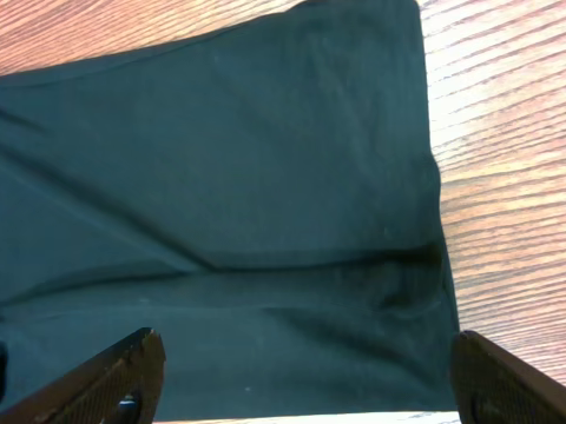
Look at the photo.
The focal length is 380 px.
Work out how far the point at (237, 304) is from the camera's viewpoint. The point at (237, 304) appears at a camera distance of 30.5 centimeters.
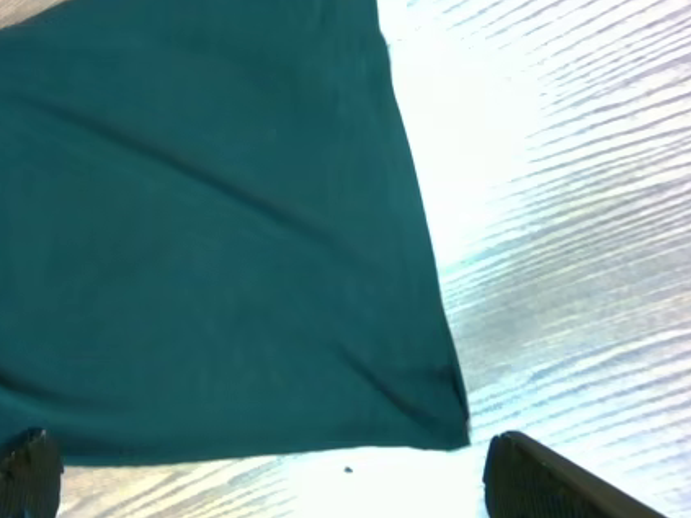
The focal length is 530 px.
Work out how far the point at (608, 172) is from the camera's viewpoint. The point at (608, 172) appears at a camera distance of 38.2 centimeters.
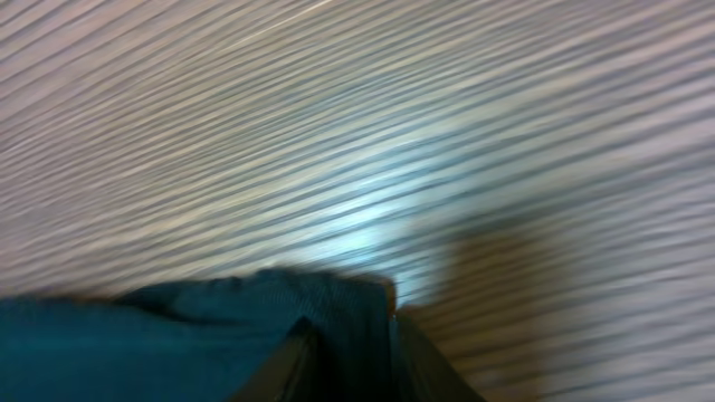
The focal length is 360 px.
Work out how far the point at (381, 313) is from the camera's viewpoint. The point at (381, 313) appears at a camera distance of 10.1 centimeters.
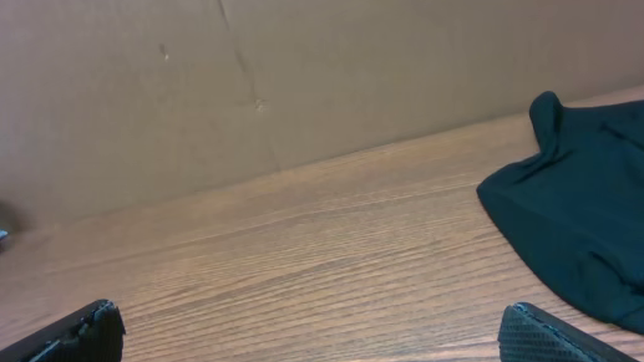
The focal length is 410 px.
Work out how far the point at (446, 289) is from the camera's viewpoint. The point at (446, 289) appears at a camera distance of 34.1 centimeters.
